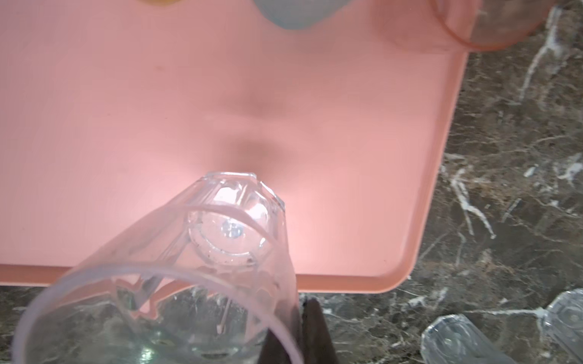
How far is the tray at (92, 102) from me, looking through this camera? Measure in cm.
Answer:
The depth is 18.2 centimetres.
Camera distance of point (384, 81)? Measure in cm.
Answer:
It's 19.6 centimetres away.
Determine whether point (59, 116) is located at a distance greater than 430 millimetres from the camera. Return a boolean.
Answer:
False
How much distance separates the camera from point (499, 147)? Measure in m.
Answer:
Roughly 0.226 metres.
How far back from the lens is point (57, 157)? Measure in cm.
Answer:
It's about 19.2 centimetres away.
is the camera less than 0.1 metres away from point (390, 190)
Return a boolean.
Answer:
False
